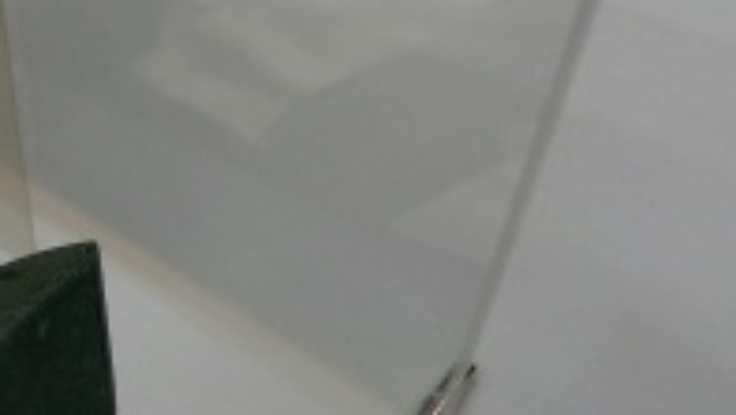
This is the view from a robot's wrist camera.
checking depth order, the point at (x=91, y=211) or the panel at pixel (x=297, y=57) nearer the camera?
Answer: The point at (x=91, y=211)
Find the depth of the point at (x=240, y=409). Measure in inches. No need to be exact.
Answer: 7 in
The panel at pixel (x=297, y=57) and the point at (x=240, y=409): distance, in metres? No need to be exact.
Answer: 0.13 m
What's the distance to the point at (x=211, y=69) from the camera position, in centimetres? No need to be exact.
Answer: 26 cm
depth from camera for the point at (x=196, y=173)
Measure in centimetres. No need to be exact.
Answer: 22 cm
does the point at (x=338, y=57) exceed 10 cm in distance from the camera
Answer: Yep
